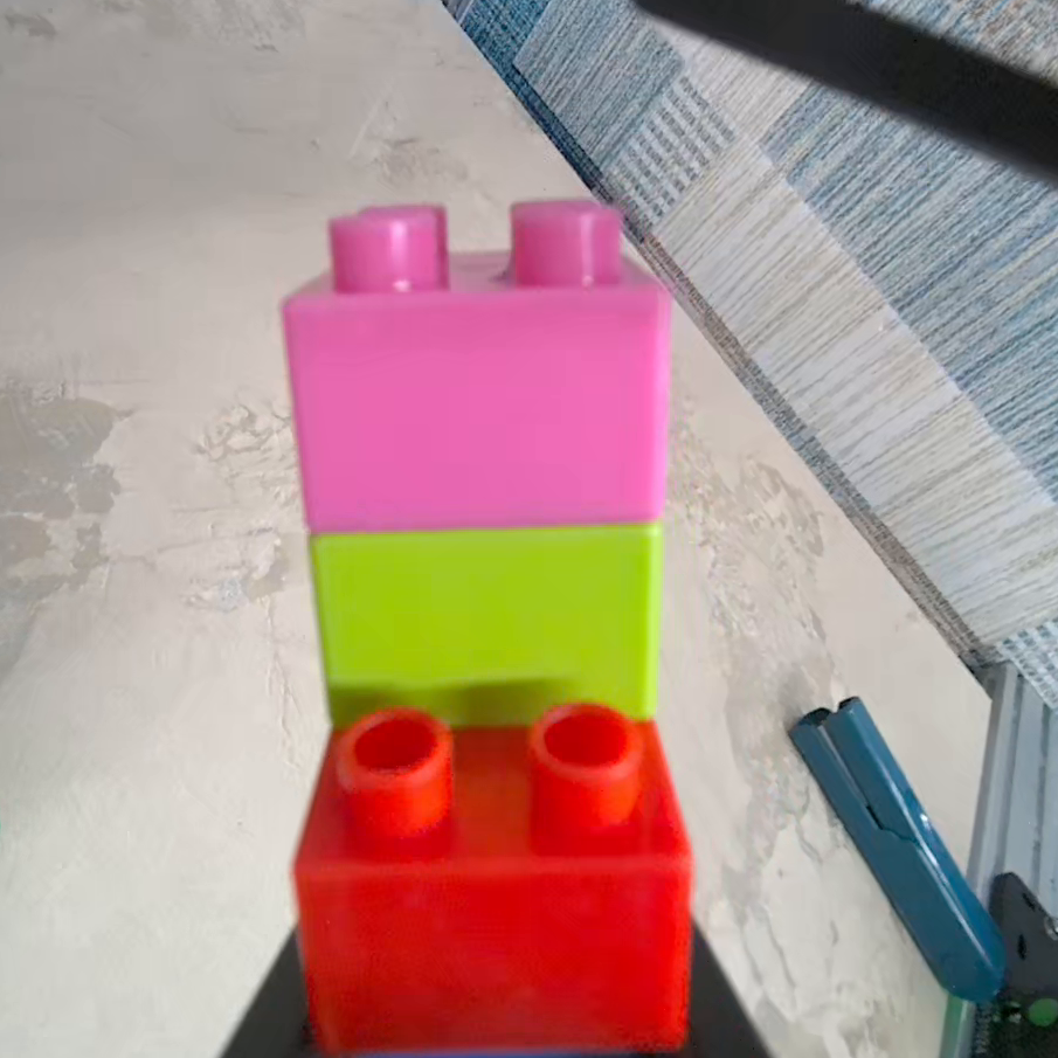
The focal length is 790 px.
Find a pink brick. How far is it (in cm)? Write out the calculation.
Position in the image: (477, 375)
Edges: (290, 373), (668, 360)
Size in the image = sqrt((668 - 290)**2 + (373 - 360)**2) = 378 px
Actual size ~ 3.1 cm
Distance = focal length * actual size / size in the image = 790 * 3.1 / 378 = 6.5 cm
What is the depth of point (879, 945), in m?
0.381
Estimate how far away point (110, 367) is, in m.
0.302
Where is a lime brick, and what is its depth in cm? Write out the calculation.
Position in the image: (469, 623)
Edges: (320, 633), (657, 622)
Size in the image = sqrt((657 - 320)**2 + (633 - 622)**2) = 337 px
Actual size ~ 3.1 cm
Distance = focal length * actual size / size in the image = 790 * 3.1 / 337 = 7.3 cm
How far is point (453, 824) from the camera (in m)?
0.065
